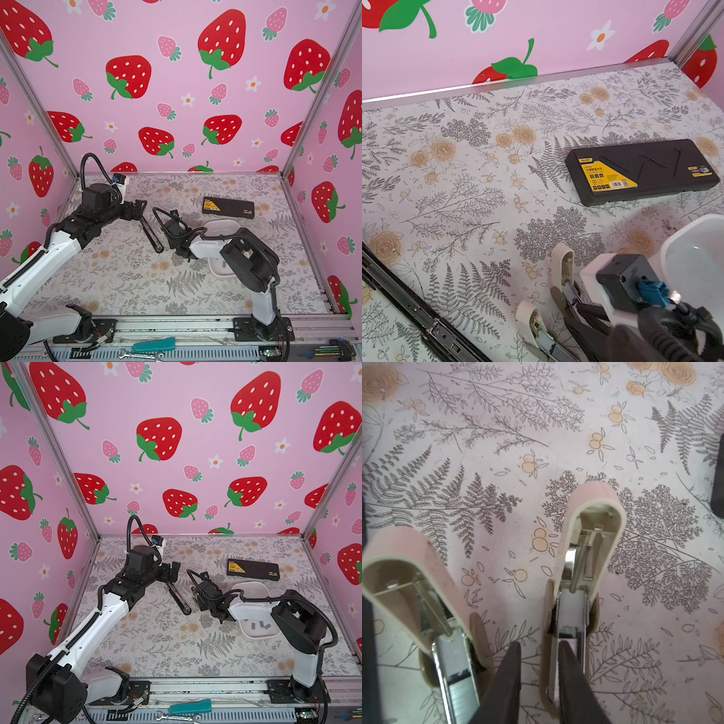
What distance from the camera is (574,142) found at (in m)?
0.53

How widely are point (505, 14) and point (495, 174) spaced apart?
0.26 meters

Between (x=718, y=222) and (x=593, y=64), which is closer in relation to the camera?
(x=718, y=222)

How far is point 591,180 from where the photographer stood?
45.9 centimetres

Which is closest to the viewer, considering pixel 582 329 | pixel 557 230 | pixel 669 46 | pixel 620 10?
pixel 582 329

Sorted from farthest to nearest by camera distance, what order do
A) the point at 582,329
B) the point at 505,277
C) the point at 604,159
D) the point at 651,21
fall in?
the point at 651,21 → the point at 604,159 → the point at 505,277 → the point at 582,329

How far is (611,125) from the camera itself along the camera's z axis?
0.58 metres

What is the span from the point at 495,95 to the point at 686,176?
35.1 cm

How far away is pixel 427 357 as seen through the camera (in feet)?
0.94

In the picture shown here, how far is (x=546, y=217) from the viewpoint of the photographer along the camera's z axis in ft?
1.41

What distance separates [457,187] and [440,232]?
0.07 metres

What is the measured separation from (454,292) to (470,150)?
8.35 inches

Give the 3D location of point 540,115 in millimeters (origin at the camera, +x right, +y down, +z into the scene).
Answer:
(-11, -115, 541)

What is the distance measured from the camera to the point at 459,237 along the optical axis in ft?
1.20

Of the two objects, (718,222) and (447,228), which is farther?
(718,222)

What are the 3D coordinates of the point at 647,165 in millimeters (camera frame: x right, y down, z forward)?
(162, -23, 517)

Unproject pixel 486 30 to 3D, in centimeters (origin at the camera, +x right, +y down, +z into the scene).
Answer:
(-10.2, -24.8, 48.3)

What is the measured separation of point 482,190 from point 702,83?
2.186 feet

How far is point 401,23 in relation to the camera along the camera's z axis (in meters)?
0.39

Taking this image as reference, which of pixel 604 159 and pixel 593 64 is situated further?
pixel 593 64

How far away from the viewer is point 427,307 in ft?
0.94

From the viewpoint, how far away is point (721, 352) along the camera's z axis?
0.671ft

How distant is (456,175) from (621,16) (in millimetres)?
473
